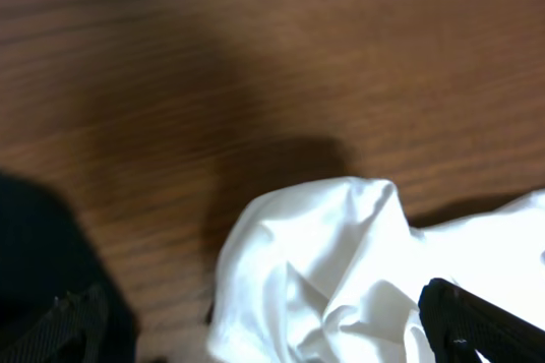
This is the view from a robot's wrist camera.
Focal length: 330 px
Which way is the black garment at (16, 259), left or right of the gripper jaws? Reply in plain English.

The answer is left.

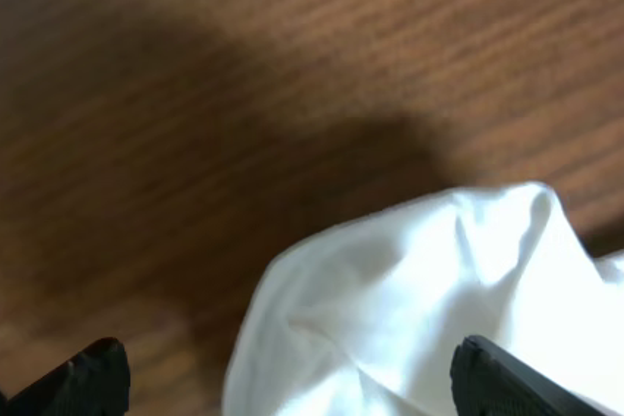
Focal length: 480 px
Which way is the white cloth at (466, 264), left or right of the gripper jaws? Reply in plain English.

The answer is right.

